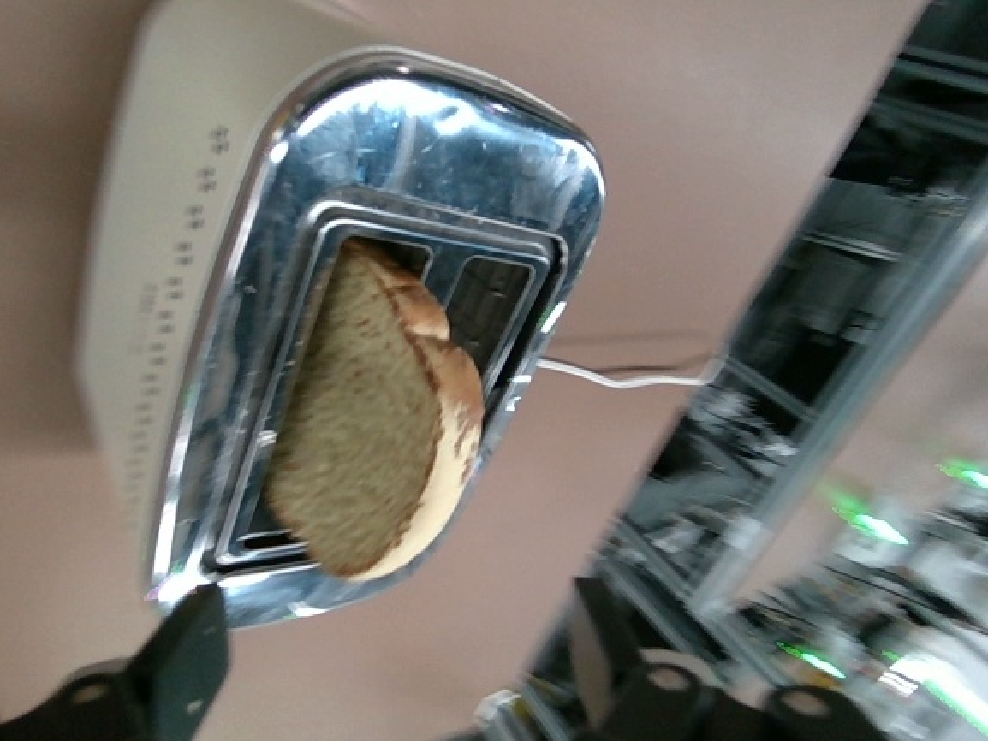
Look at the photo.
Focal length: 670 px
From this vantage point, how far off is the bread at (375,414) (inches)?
8.4 inches
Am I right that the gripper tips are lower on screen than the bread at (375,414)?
yes
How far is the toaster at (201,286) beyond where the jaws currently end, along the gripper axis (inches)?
1.9 inches
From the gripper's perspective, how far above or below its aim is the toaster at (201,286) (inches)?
up by 3.0 inches
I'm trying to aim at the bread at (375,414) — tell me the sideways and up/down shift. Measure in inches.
left by 0.4 inches / up by 1.4 inches
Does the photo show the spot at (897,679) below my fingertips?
yes
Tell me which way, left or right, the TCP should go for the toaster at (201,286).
left
